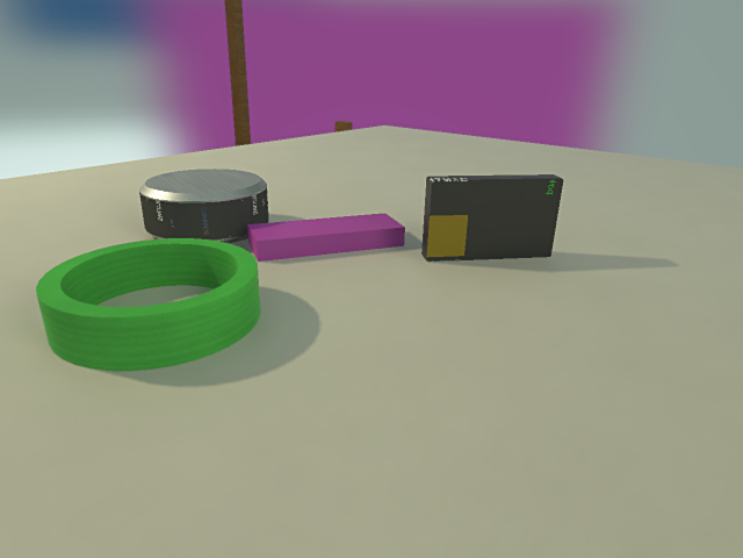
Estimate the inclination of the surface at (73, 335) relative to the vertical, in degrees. 0
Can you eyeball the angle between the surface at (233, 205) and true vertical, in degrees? 1
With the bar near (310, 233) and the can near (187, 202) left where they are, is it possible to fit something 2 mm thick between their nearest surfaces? Yes.
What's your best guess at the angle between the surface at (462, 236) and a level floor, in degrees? 90
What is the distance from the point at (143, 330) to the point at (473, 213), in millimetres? 199
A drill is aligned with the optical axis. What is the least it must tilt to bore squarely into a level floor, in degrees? 67
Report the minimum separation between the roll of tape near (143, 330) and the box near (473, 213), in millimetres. 110
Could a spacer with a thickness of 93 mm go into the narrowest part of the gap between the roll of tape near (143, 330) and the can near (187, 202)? No.
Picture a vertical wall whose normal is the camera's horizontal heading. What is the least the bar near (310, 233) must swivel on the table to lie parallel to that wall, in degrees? 21
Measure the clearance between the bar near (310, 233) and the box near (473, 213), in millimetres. 20
